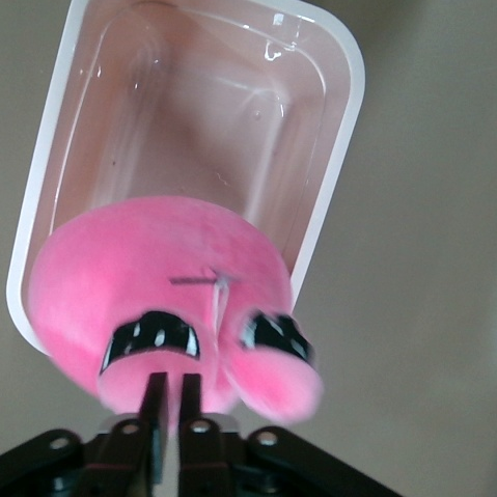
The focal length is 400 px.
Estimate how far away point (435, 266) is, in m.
0.488
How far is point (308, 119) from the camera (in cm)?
42.1
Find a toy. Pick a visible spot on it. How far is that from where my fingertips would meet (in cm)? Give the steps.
Where the fingertips would meet: at (175, 395), depth ≈ 16.4 cm
Toy: at (168, 284), depth ≈ 20.2 cm
Forward = object depth − fingertip depth = 20.2 − 16.4 = 3.8 cm
Right of the fingertips ≈ -0.6 cm
Down from the fingertips ≈ -4.2 cm
Total distance = √(forward² + right² + down²) = √(3.8² + (-0.6)² + (-4.2)²) = 5.7 cm
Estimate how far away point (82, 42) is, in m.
0.311
